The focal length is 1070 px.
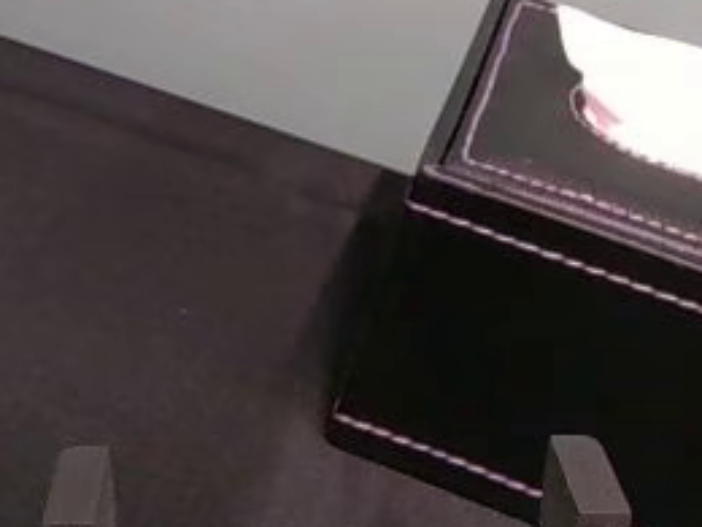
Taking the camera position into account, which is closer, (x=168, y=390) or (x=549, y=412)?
(x=549, y=412)

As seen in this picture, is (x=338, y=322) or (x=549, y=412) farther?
(x=338, y=322)

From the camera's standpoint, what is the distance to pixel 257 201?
1.260ft

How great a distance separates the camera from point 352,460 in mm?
303

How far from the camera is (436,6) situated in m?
0.642

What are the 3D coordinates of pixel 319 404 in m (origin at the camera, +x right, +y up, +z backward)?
(-0.010, -0.040, -0.316)

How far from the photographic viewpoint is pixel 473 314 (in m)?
0.265

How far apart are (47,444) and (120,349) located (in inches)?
1.62

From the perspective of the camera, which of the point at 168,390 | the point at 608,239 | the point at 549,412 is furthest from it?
the point at 168,390

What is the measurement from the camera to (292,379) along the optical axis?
12.61 inches

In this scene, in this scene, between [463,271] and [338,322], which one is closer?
[463,271]

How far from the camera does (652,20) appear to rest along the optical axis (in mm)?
614

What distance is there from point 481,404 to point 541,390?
16 millimetres

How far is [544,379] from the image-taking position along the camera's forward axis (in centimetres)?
27.1

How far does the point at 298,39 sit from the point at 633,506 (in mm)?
457

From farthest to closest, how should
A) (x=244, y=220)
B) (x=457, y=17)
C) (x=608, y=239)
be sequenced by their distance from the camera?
(x=457, y=17), (x=244, y=220), (x=608, y=239)

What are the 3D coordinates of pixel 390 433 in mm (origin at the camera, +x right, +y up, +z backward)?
(10, -45, -296)

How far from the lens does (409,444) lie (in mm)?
296

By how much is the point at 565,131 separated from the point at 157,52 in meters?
0.487

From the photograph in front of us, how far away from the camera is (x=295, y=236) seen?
37.4 cm

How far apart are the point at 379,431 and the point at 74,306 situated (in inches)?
3.94

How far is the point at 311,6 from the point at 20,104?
305 mm

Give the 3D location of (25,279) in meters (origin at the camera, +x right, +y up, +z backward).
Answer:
(-0.101, -0.005, -0.324)
